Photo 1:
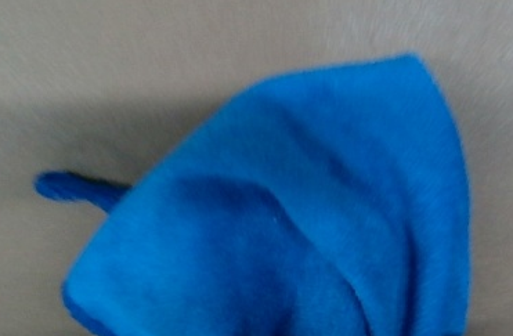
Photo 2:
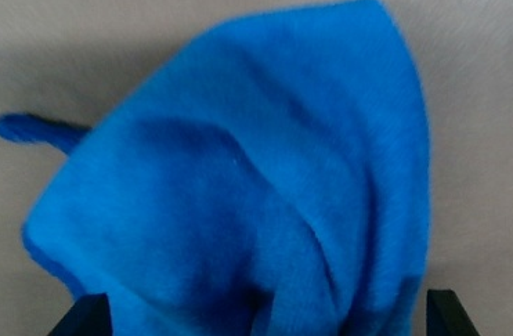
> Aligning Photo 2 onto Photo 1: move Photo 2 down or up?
down
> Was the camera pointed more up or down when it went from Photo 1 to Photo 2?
down
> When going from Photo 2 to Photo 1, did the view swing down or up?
up
